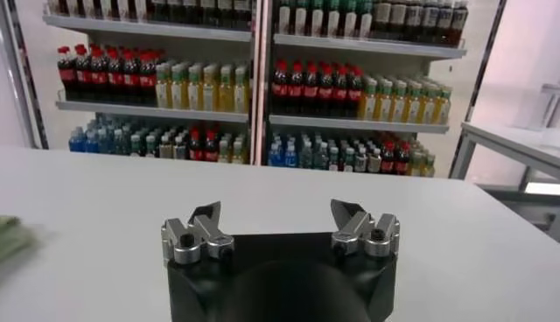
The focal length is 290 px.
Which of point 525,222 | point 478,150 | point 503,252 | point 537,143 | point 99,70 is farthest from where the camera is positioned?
point 478,150

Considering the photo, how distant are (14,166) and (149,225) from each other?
330 millimetres

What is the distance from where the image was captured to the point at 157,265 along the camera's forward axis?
0.32 m

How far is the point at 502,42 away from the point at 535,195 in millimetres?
1227

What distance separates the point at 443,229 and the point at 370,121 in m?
1.03

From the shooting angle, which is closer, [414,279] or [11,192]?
[414,279]

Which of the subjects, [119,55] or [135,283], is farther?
[119,55]

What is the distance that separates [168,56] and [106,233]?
1.47 m

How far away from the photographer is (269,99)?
4.373 ft

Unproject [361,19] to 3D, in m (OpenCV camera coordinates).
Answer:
(0.352, -0.649, 1.296)

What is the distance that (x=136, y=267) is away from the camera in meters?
0.31

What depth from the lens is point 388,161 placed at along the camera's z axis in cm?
146.3

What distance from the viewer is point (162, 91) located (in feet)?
4.43

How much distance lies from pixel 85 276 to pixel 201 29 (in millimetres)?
1204

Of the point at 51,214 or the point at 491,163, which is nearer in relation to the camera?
the point at 51,214

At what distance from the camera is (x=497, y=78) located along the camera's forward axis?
1924 mm

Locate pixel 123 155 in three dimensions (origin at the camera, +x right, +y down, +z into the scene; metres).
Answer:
(-0.796, -0.046, 1.439)

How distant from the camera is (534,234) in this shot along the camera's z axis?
0.43 metres

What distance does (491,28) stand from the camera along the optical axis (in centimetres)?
121.6

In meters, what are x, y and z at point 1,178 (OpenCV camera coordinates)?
(-0.453, 0.023, 0.463)

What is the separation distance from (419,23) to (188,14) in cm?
104.2

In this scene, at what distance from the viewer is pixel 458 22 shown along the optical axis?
4.272ft

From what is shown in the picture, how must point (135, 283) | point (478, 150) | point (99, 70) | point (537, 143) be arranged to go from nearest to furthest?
point (135, 283) → point (537, 143) → point (99, 70) → point (478, 150)
